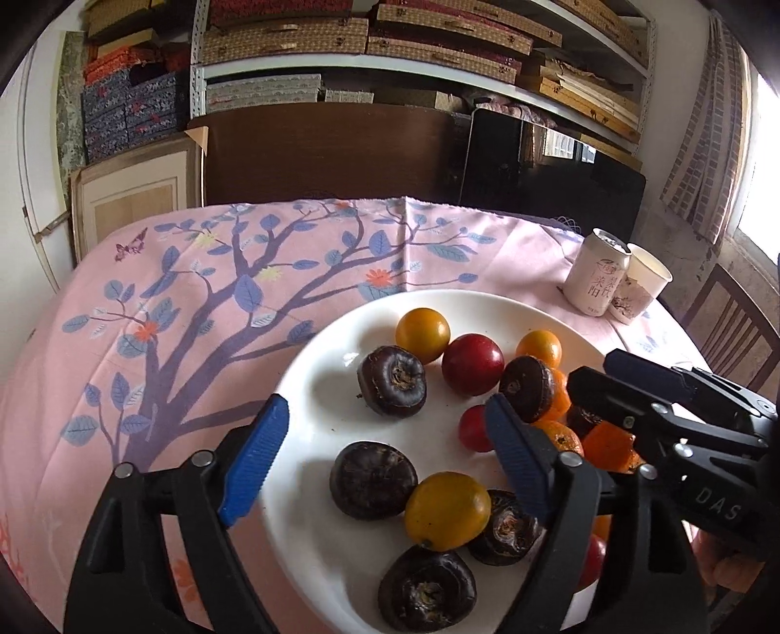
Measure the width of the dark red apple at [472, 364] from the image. 40 millimeters
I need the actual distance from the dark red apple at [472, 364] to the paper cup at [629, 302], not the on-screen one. 263 millimeters
